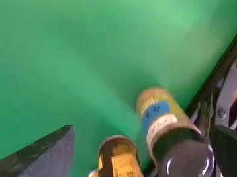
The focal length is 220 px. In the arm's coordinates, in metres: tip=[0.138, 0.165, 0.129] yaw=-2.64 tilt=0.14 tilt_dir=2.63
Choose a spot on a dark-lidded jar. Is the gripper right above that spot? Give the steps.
Dark-lidded jar: pixel (179, 148)
Where the gripper would land: (127, 53)
Gap right in the image ≈ 0.034 m
Gap up in the image ≈ -0.047 m
Image right, in the arm's axes = (cos(yaw), sin(yaw)) = (cos(-2.64), sin(-2.64)) = (-0.877, -0.481)
Image up, in the arm's axes = (-sin(yaw), cos(yaw)) = (0.481, -0.877)
Move = gap right * image right + gap up * image up = 0.034 * (-0.877, -0.481) + (-0.047) * (0.481, -0.877) = (-0.052, 0.025) m
Goal = tip + move = (0.138, 0.165) + (-0.052, 0.025) = (0.086, 0.190) m
Distance to move = sqrt((-0.052)^2 + 0.025^2) = 0.058 m
Lined up (within 0.02 m)? 0.058 >= 0.02, so no
